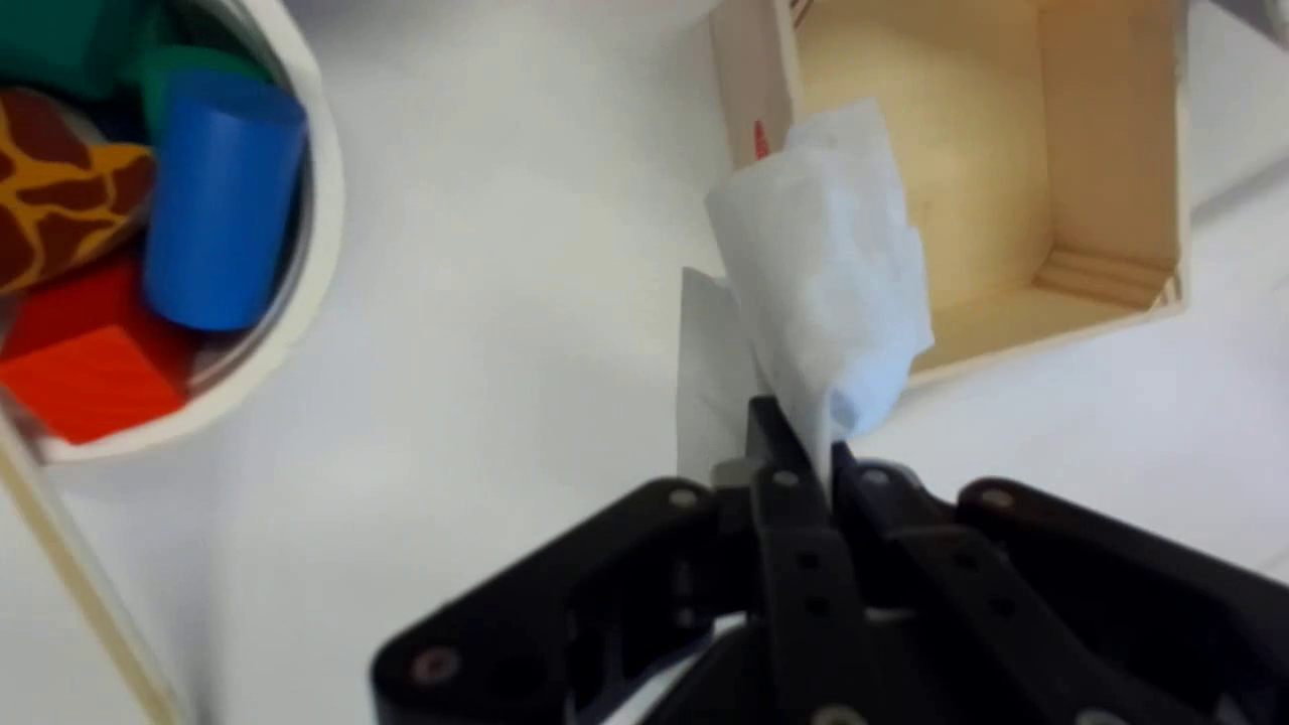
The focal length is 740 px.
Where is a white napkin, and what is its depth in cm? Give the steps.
Position in the image: (817, 238)
Opposite edges: (741, 325), (925, 268)
Span in pixels = √((925 - 741)² + (325 - 268)²) = 193 px
Physical span ≈ 3.8 cm
Depth = focal length · physical span / span in pixels = 740 · 3.8 / 193 = 14.6 cm
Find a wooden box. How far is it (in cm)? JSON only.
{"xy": [1022, 87], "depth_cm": 28.2}
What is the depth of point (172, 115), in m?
0.168
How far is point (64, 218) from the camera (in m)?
0.180
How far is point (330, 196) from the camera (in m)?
0.193
